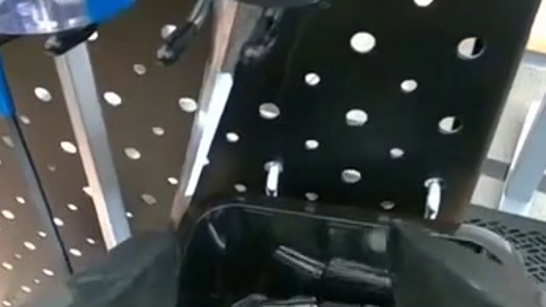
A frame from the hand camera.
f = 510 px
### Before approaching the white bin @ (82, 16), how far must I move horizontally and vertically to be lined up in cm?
Not in view.

### What's the left-right separation from the fingertips to the small black bin @ (337, 281) in cm?
right by 2.4

